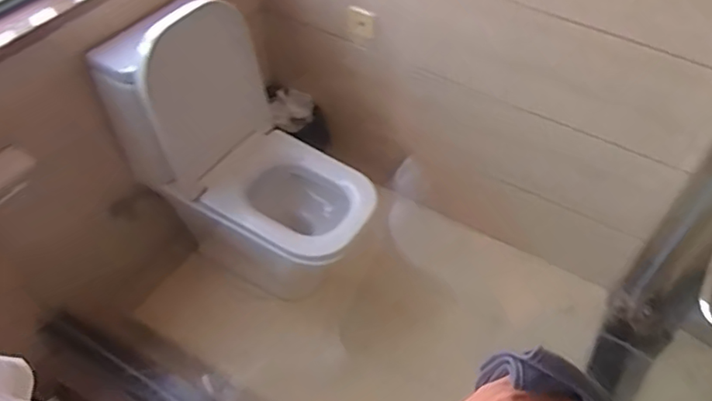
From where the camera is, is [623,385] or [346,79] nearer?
[623,385]

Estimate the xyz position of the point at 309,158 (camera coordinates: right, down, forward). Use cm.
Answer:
(-12.4, -11.2, 153.6)

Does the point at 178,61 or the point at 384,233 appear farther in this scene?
the point at 384,233

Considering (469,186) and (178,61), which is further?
(469,186)

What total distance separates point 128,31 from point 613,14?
3.639 feet

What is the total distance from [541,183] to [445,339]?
1.792ft

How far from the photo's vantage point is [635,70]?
1.343 meters

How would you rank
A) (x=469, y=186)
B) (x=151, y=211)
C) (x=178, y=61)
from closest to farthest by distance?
(x=178, y=61), (x=151, y=211), (x=469, y=186)

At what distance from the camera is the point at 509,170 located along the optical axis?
5.577 ft

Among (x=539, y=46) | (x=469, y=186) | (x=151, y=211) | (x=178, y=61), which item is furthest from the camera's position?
(x=469, y=186)

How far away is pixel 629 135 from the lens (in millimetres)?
1437

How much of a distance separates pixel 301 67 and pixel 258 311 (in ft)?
2.492

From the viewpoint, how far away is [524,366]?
0.439 meters

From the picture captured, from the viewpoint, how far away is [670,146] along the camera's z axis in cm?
134.5

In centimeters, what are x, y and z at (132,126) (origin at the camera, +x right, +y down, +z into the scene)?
(-52.4, -17.3, 137.1)

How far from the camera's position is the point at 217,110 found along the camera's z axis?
1.476 m

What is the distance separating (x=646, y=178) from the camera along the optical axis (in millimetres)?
1488

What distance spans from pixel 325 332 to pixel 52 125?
910 mm

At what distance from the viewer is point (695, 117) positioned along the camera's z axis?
1269mm

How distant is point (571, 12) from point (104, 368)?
1.464 metres

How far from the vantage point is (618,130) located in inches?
57.34

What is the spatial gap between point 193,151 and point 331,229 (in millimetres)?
420

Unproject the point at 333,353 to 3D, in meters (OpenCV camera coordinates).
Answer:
(-0.067, 0.455, 1.704)
